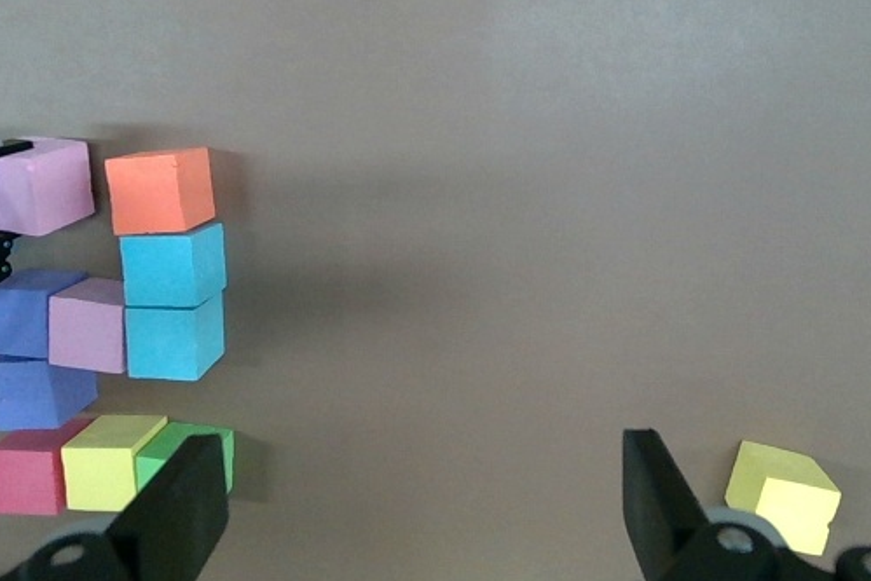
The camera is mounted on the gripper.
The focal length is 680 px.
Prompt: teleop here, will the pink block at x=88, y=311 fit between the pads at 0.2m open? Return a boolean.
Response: true

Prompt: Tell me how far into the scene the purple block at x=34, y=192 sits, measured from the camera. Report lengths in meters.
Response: 0.52m

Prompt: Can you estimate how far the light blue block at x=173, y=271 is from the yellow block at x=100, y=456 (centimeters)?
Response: 18cm

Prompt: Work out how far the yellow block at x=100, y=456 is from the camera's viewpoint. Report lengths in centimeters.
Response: 57cm

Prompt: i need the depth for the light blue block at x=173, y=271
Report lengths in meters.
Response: 0.54m

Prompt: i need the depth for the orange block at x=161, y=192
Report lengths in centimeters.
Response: 53cm

